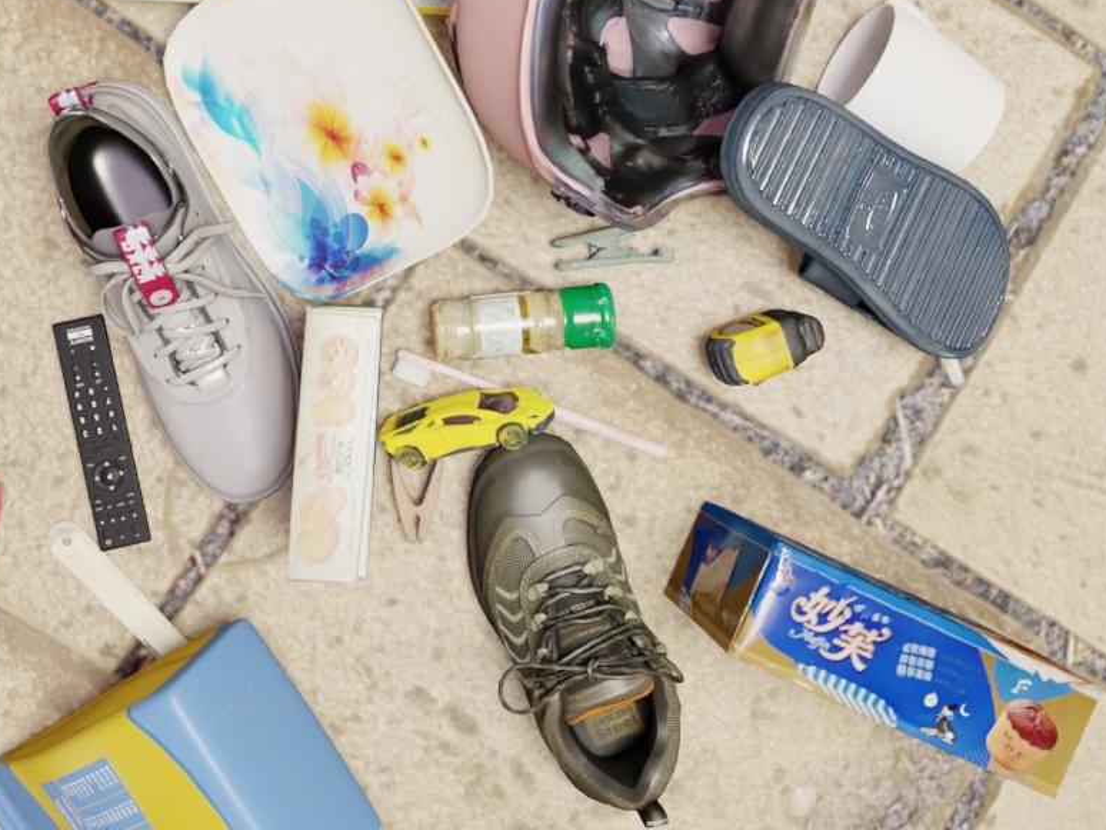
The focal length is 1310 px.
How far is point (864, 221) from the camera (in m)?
0.75
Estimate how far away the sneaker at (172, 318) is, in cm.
73.5
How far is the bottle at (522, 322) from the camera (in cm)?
80.1
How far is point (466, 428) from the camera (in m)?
0.77
